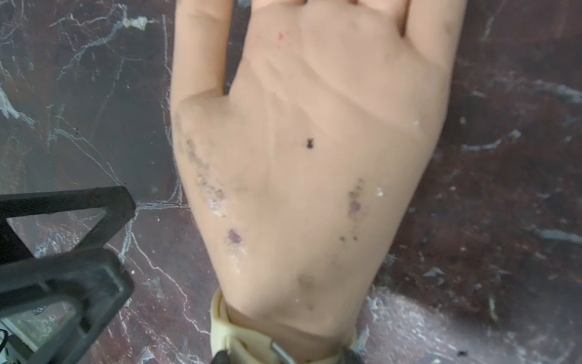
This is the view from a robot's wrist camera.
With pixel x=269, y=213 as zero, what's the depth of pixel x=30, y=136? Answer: 16.2 centimeters
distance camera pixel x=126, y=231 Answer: 20.2 centimeters
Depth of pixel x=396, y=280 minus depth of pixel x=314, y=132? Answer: 3.2 centimeters
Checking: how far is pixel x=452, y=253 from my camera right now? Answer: 10.7 centimeters
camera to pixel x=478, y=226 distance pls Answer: 10.2 centimeters
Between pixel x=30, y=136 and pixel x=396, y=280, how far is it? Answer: 30.4 centimeters
